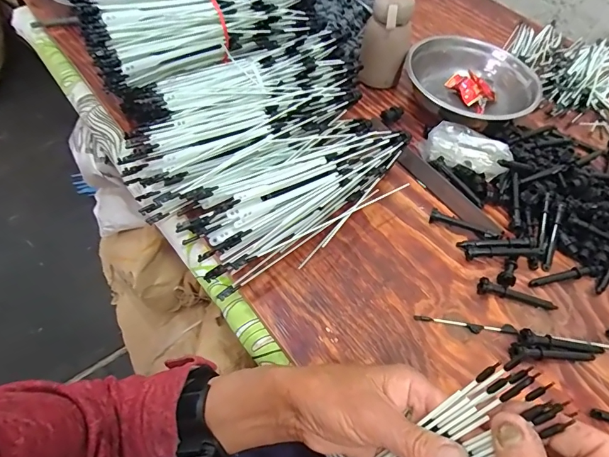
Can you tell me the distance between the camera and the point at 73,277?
138.7 cm

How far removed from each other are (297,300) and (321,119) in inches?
10.09

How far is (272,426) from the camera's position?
0.304m

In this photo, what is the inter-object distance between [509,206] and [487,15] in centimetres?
63.6

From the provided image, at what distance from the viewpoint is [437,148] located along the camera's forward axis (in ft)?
2.062

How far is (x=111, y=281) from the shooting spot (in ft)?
4.251

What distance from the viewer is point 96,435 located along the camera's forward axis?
12.59 inches

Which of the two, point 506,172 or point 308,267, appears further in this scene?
point 506,172

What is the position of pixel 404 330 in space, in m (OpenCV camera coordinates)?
(0.117, 0.119, 0.479)

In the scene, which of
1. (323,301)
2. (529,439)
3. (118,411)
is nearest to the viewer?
(529,439)

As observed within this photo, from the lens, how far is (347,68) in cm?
62.8

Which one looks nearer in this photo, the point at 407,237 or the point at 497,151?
the point at 407,237

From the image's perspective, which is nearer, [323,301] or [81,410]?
[81,410]

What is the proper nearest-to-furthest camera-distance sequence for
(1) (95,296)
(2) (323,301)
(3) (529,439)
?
(3) (529,439) → (2) (323,301) → (1) (95,296)

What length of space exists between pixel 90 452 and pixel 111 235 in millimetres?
821

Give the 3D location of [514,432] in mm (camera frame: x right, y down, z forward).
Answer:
(111, 108, 216)

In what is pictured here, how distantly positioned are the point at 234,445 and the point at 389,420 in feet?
0.481

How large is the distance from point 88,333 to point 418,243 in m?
1.206

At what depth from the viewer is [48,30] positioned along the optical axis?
2.747 ft

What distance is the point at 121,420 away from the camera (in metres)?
0.345

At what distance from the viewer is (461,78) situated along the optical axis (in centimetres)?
75.5

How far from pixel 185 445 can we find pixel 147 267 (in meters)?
0.551

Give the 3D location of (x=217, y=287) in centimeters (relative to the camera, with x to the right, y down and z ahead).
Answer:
(-11.0, 7.5, 51.6)
